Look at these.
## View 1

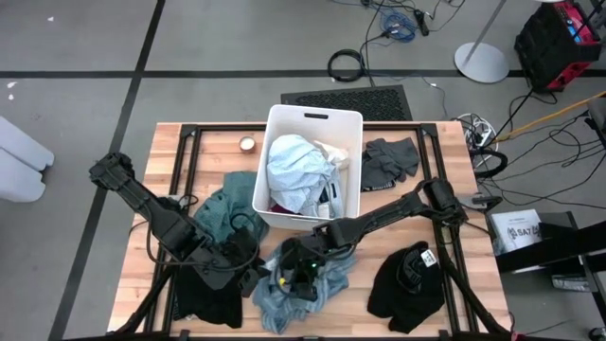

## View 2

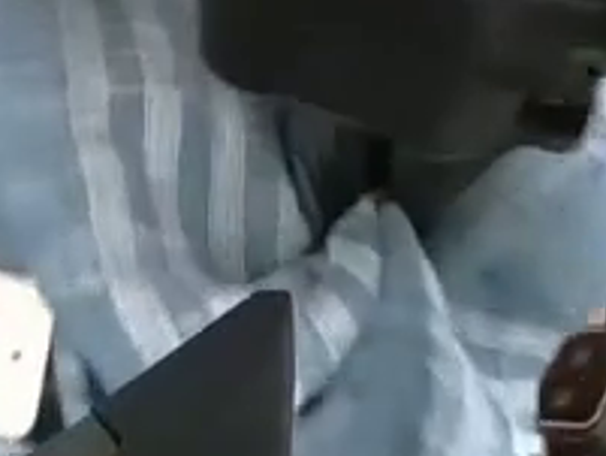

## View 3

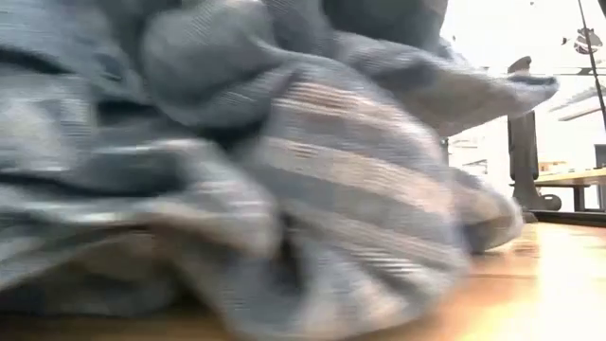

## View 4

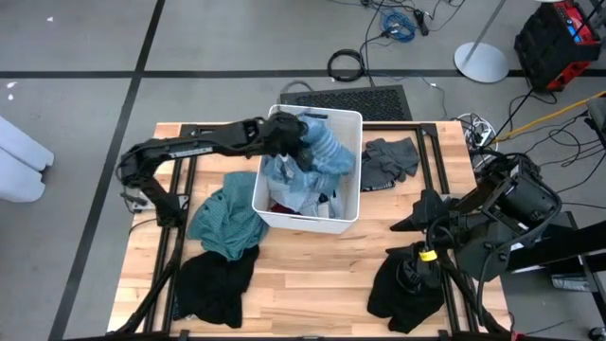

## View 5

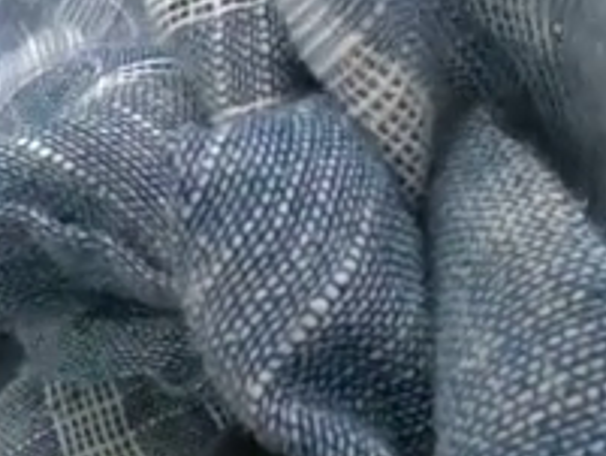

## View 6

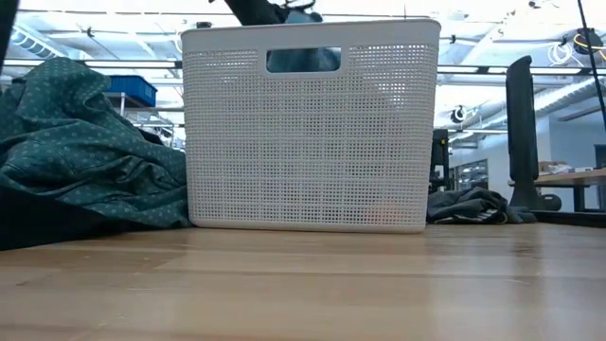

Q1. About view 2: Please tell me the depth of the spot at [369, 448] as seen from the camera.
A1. 0.22 meters

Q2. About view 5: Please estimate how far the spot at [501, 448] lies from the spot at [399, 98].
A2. 0.03 meters

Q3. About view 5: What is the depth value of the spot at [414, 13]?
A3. 0.08 meters

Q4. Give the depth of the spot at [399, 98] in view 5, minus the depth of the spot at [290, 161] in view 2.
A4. -0.14 meters

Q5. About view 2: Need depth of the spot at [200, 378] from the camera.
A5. 0.08 meters

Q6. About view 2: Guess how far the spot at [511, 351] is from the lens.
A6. 0.24 meters

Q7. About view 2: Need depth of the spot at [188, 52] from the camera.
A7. 0.23 meters

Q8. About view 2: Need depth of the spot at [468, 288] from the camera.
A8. 0.23 meters

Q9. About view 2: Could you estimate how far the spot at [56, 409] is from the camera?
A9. 0.23 meters

